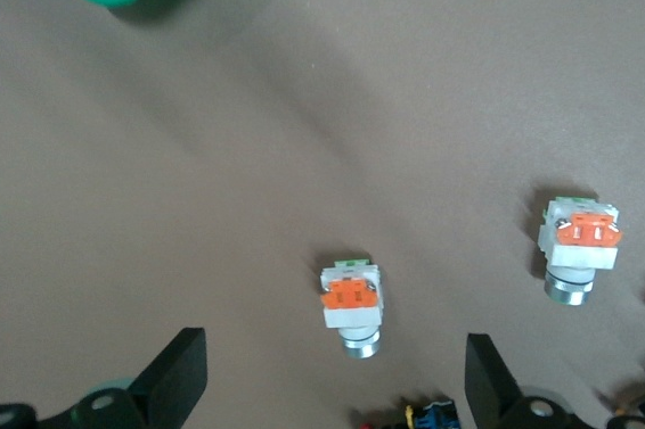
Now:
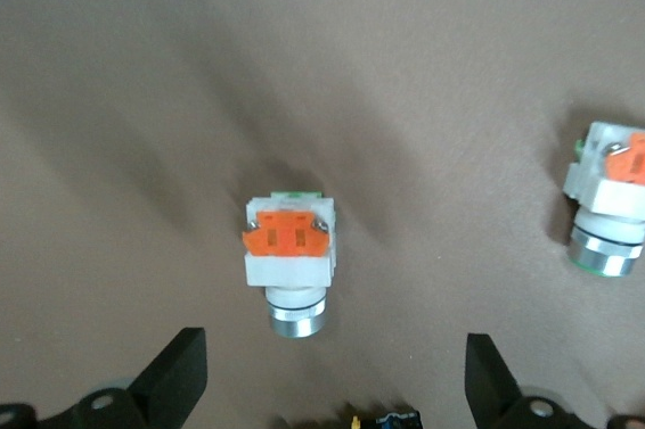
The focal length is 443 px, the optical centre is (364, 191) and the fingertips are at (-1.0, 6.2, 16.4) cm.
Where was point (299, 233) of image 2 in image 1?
[357, 293]
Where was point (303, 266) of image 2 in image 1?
[362, 313]
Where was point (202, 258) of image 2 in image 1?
[293, 308]
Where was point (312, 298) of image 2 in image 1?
[370, 332]
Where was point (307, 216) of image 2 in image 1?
[361, 282]
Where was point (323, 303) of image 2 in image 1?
[377, 333]
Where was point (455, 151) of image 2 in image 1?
[457, 226]
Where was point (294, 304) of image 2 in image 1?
[358, 337]
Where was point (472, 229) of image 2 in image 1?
[476, 275]
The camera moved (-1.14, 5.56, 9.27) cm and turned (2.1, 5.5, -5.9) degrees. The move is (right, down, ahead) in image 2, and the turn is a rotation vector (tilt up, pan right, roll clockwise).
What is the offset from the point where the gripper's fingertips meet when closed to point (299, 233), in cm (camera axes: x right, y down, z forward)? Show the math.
Match in image 1: (357, 293)
Lens distortion: small
Without the rotation = (357, 293) rotated by (-2.1, -5.5, 5.9) degrees = (303, 308)
Disparity in y = 308 - 233 = 75 px
Pixels from centre = 308 - 191 = 117 px
Depth = (focal length * move down - pixels from centre * move ahead) / disparity = (443 * 5.56 - 117 * 9.27) / 75 = (2463.08 - 1084.59) / 75 = 1378.49 / 75 = 18.4 cm
Right of the camera = (x - centre x) * depth / focal length = (299 - 364) * 18.4 / 443 = -2.7 cm
Down from the camera = (y - centre y) * depth / focal length = (233 - 191) * 18.4 / 443 = 1.7 cm
Offset = (right, down, depth) - fingertips = (-2.7, 1.7, 18.4) - (-1.0, 6.2, 16.4) = (-1.7, -4.5, 2.0) cm
Would the fingertips close on that exact spot? no
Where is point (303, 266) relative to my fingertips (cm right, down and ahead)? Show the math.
Match in image 1: (362, 313)
Lens distortion: small
Without the rotation = (362, 313) rotated by (-2.1, -5.5, 5.9) degrees = (306, 328)
Disparity in y = 328 - 266 = 62 px
Pixels from centre = 328 - 191 = 137 px
Depth = (focal length * move down - pixels from centre * move ahead) / disparity = (443 * 5.56 - 137 * 9.27) / 62 = (2463.08 - 1269.99) / 62 = 1193.09 / 62 = 19.2 cm
Right of the camera = (x - centre x) * depth / focal length = (303 - 364) * 19.2 / 443 = -2.6 cm
Down from the camera = (y - centre y) * depth / focal length = (266 - 191) * 19.2 / 443 = 3.3 cm
Offset = (right, down, depth) - fingertips = (-2.6, 3.3, 19.2) - (-1.0, 6.2, 16.4) = (-1.6, -2.9, 2.8) cm
Would the fingertips close on that exact spot? no
